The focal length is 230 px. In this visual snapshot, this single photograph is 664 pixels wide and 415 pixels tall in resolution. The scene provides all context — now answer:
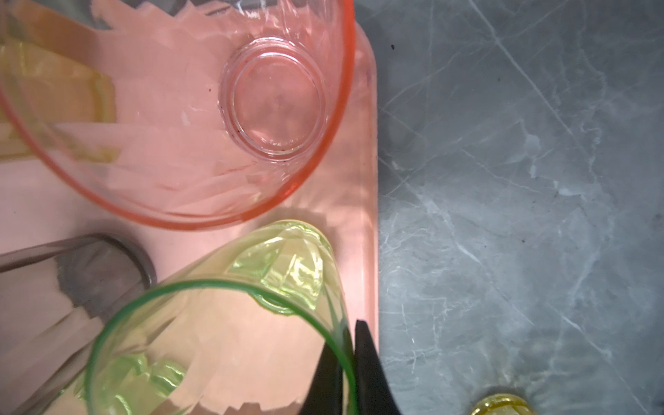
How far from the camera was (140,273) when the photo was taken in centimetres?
15.2

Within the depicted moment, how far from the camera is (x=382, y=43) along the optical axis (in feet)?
0.449

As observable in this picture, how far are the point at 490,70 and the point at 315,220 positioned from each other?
5.45 inches

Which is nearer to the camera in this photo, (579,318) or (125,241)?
(125,241)

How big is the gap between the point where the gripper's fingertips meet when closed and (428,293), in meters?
0.100

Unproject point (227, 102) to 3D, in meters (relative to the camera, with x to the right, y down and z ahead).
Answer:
(-0.069, -0.056, 0.140)

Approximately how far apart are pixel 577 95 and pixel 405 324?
0.594 ft

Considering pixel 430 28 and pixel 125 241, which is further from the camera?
pixel 125 241

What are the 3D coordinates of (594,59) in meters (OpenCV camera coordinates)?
(0.153, -0.081, 0.140)

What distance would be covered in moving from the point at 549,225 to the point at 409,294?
0.349ft

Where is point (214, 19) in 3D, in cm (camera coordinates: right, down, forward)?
(-7.1, -9.4, 12.9)

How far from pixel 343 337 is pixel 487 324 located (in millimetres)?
152

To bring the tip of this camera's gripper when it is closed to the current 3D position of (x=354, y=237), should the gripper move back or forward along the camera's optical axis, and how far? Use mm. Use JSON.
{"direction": "forward", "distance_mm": 64}

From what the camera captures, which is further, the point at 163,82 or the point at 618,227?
the point at 618,227

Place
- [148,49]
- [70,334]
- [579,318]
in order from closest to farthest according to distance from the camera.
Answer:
[70,334]
[148,49]
[579,318]

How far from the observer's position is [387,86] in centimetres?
14.2

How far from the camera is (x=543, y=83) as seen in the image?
14.3 cm

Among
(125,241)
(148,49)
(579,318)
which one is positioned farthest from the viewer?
(579,318)

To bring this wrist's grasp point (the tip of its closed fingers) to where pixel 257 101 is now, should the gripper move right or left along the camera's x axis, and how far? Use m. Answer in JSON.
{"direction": "left", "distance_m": 0.052}

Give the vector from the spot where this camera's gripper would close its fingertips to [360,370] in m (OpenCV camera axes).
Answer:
(0.005, -0.005, -0.027)

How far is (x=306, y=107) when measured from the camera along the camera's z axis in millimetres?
142

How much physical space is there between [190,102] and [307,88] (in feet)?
0.234

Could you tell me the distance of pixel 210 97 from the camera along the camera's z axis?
14.0cm

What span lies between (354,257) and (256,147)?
0.093 m

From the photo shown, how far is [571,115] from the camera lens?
14.7 centimetres

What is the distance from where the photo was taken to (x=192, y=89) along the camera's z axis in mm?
139

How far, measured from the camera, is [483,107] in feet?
0.477
